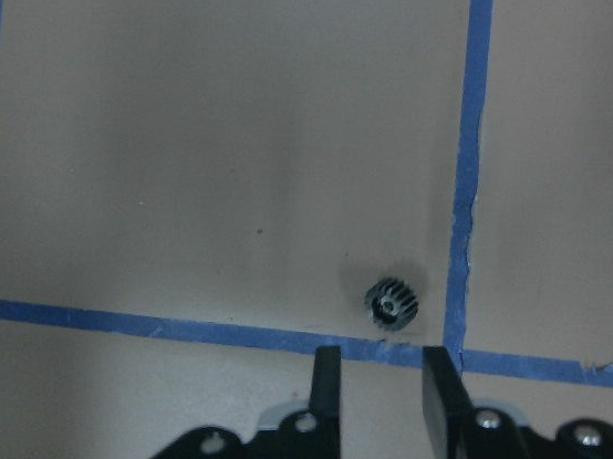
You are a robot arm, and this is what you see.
the small black toothed bearing gear from fingertips, gripper axes: Right 1.0 cm, up 0.1 cm and forward 7.2 cm
